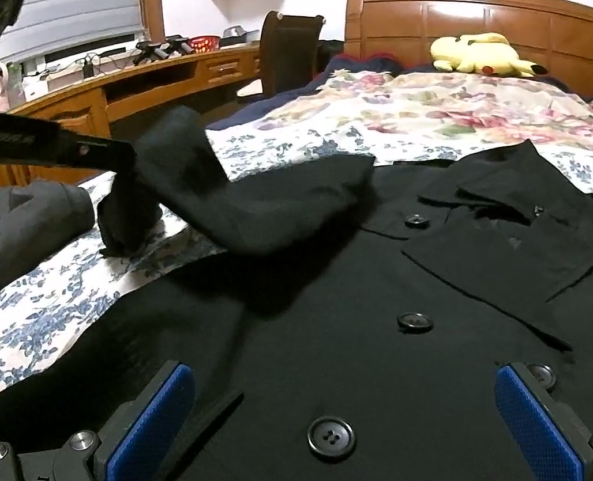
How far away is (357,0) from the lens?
155.7cm

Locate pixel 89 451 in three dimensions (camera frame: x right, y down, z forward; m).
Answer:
(-0.049, 0.045, 0.062)

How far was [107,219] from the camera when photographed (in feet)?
0.82

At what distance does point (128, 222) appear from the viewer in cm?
25.2

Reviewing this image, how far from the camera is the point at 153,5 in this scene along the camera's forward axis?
1726 mm

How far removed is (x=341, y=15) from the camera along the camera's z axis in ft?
5.54

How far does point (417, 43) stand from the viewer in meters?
1.51

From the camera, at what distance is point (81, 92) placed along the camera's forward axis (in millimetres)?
1025

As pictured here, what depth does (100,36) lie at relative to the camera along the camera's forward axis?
1.54 metres
